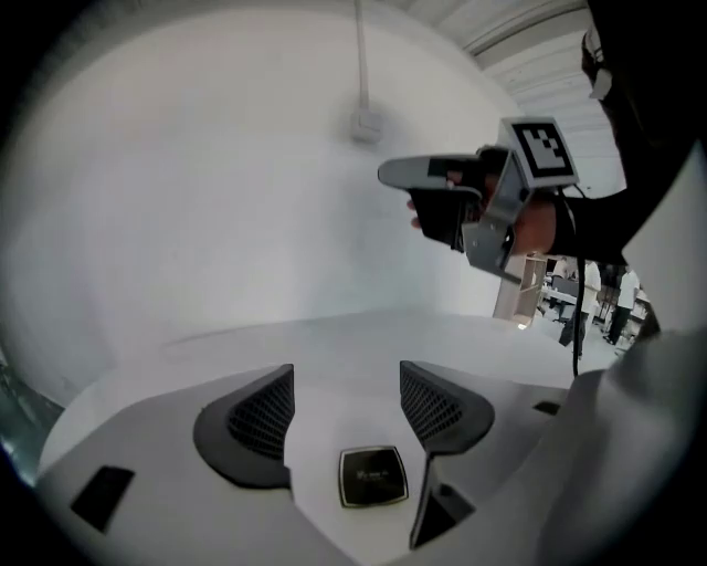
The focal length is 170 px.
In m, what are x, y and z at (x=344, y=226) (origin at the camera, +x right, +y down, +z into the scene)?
(-0.020, -0.162, 0.462)

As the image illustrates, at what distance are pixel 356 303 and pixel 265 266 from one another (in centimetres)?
29.7

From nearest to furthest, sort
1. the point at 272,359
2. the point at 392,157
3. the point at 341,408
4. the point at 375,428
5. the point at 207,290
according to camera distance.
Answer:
the point at 375,428, the point at 341,408, the point at 272,359, the point at 207,290, the point at 392,157

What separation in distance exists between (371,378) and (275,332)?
0.287 metres

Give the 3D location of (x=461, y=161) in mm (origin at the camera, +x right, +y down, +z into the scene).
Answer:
(101, -111, 117)

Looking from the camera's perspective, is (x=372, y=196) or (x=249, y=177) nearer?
(x=249, y=177)

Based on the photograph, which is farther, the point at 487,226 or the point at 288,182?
the point at 288,182

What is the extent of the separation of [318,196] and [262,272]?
0.841ft

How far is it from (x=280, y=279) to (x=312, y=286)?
0.093 metres

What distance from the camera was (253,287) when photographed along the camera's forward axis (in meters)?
0.419

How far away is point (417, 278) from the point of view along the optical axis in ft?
1.973

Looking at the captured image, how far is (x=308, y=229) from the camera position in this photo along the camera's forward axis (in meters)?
0.432

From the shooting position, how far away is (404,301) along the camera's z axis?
0.610 m

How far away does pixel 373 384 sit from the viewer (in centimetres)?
26.7

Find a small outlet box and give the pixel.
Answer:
(363, 121)

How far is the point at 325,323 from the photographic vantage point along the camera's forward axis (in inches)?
19.21

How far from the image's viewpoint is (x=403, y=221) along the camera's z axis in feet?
1.717

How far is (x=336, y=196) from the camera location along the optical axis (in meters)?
0.433
